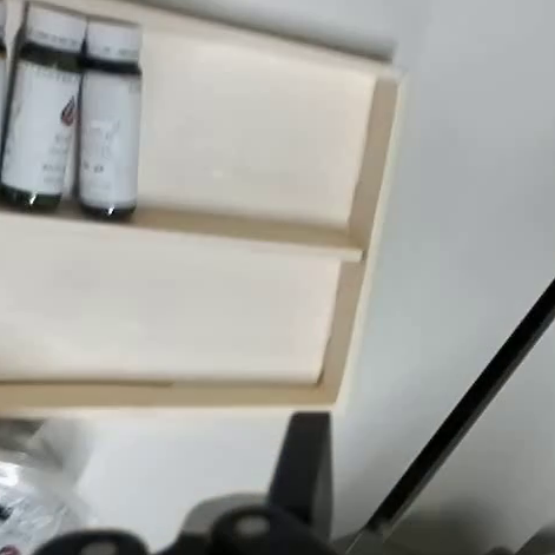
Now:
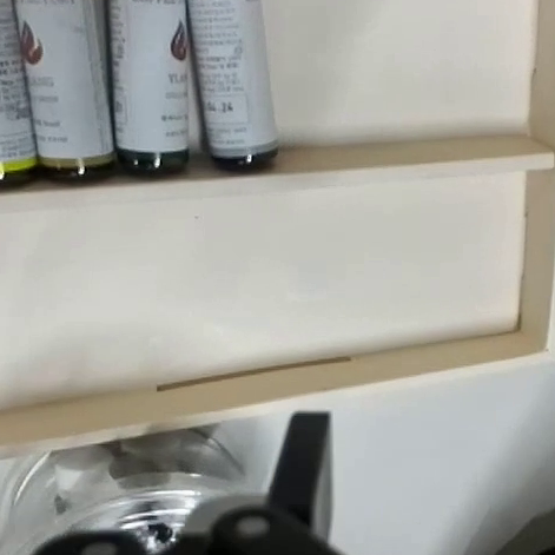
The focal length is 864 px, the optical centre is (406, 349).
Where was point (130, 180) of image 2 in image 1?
[7, 210]
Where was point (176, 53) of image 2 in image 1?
[64, 120]
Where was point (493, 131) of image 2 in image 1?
[319, 225]
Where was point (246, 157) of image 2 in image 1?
[108, 209]
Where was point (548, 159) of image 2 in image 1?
[356, 254]
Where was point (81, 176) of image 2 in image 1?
out of view
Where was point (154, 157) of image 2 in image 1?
[31, 195]
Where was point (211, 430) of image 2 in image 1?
[38, 424]
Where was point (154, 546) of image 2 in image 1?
out of view
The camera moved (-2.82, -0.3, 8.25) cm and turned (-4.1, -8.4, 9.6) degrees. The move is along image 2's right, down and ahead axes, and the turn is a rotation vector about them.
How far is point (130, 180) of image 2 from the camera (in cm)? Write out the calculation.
Match in image 1: (7, 210)
Lens distortion: small
Without the rotation = (7, 210) rotated by (4.1, 8.4, -9.6) degrees = (127, 211)
Shift in y = 211 − 180 = 31 px
Pixels from centre = 211 − 349 = -138 px
Depth = (focal length × move down − pixels from centre × move ahead) / shift = (864 × (-0.3) − (-138) × 8.25) / 31 = (-259.2 − (-1138.5)) / 31 = 879.3 / 31 = 28.4 cm
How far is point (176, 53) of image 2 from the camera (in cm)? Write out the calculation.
Match in image 1: (64, 120)
Lens distortion: small
Without the rotation = (64, 120) rotated by (4.1, 8.4, -9.6) degrees = (161, 114)
Shift in y = 114 − 53 = 61 px
Pixels from centre = 114 − 349 = -235 px
Depth = (focal length × move down − pixels from centre × move ahead) / shift = (864 × (-0.3) − (-235) × 8.25) / 61 = (-259.2 − (-1938.75)) / 61 = 1679.55 / 61 = 27.5 cm
